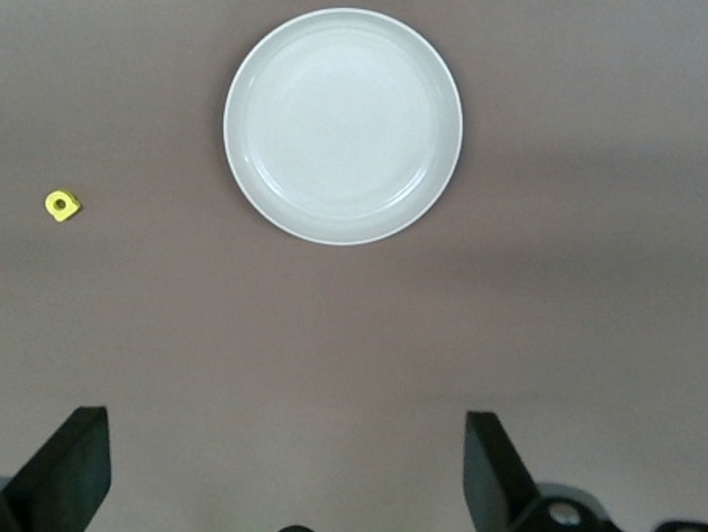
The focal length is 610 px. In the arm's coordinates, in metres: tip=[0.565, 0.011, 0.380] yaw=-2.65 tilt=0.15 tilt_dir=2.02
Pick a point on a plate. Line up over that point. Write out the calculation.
Plate: at (344, 119)
Where the gripper would land: (317, 159)
Gap right in the picture ≈ 0.024 m
Gap up in the picture ≈ 0.034 m
Picture right, in the arm's axes = (cos(yaw), sin(yaw)) = (cos(-2.65), sin(-2.65)) = (-0.882, -0.472)
Picture up, in the arm's axes = (-sin(yaw), cos(yaw)) = (0.472, -0.882)
Move = gap right * picture right + gap up * picture up = 0.024 * (-0.882, -0.472) + 0.034 * (0.472, -0.882) = (-0.005, -0.041) m
New position = tip + move = (0.565, 0.011) + (-0.005, -0.041) = (0.560, -0.030) m
Length of the move = sqrt((-0.005)^2 + (-0.041)^2) = 0.041 m
Lined up before moving (within 0.02 m)? 0.041 >= 0.02, so no
